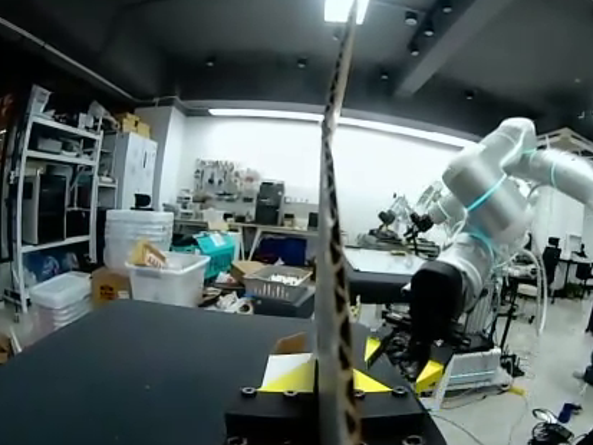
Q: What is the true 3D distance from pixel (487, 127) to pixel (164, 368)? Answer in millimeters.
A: 5548
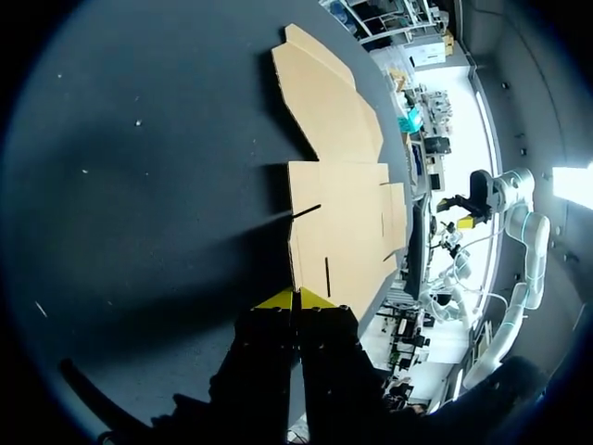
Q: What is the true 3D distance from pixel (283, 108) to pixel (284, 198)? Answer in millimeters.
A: 76
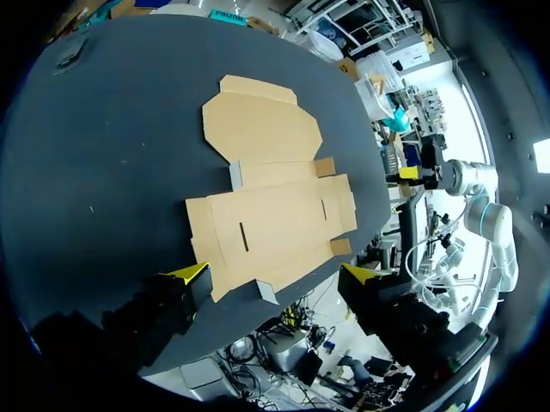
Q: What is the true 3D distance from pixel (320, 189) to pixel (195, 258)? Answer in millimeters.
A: 277
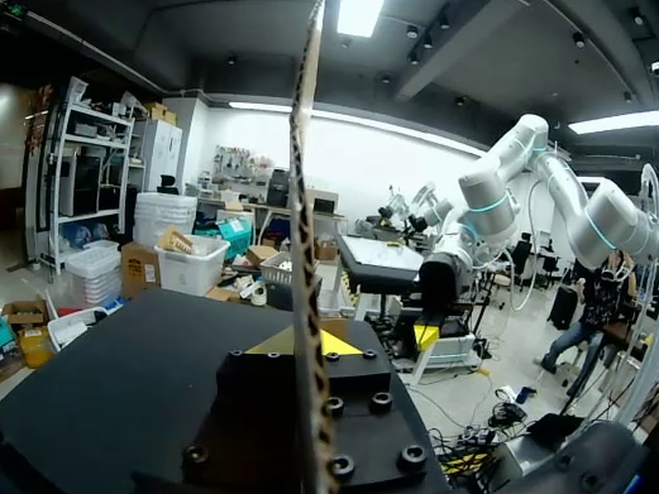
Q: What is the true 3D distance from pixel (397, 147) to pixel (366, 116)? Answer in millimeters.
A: 907
